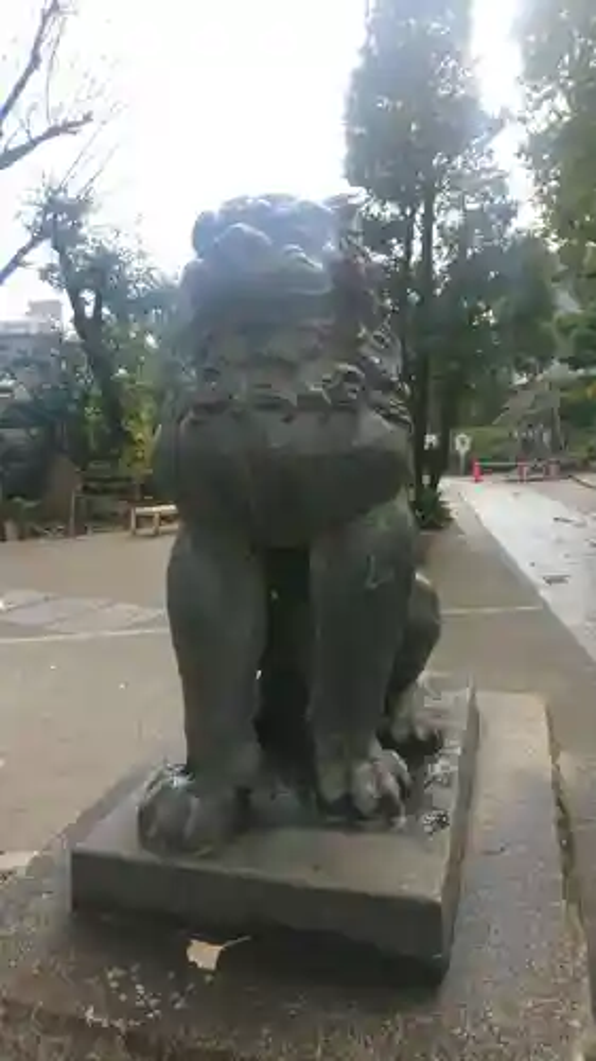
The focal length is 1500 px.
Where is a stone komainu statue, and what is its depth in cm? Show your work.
Position in the image: (287, 533)
Opposite edges: (287, 196), (312, 813)
Span in pixels = √((312 − 287)² + (813 − 196)²) = 618 px
Real span ≈ 90.0 cm
Depth = focal length × real span ÷ span in pixels = 1500 × 90.0 ÷ 618 = 218.4 cm
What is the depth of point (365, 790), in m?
2.200
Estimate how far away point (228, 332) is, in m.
2.142
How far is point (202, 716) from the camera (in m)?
2.187
